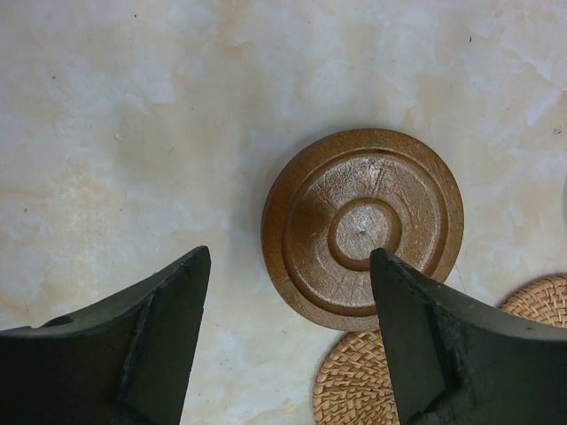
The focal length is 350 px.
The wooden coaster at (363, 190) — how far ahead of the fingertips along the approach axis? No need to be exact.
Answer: Only counting the approach direction, the wooden coaster at (363, 190) is forward of the fingertip plane by 43 mm.
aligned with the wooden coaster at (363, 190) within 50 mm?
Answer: yes
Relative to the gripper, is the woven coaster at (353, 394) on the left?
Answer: no
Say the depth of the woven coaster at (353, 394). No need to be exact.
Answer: The z-distance from the camera to the woven coaster at (353, 394) is 206 mm.
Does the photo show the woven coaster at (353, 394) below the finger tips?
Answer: Yes.
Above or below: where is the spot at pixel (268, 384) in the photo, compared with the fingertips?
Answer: The spot at pixel (268, 384) appears below the fingertips in the photo.
